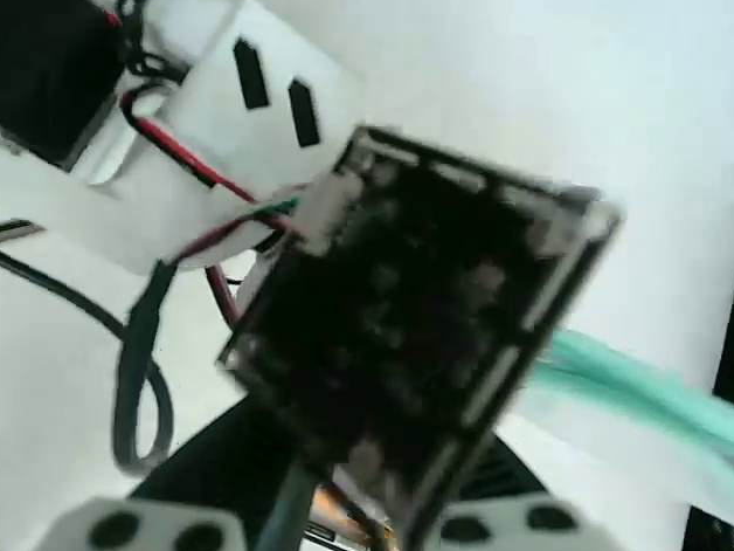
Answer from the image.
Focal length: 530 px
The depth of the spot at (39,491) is 26 centimeters.
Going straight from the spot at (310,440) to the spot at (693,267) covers 42 centimeters.
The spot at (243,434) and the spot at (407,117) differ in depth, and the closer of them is the spot at (243,434).
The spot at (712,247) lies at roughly 42 centimeters from the camera.
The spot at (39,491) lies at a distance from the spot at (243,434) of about 22 centimeters.
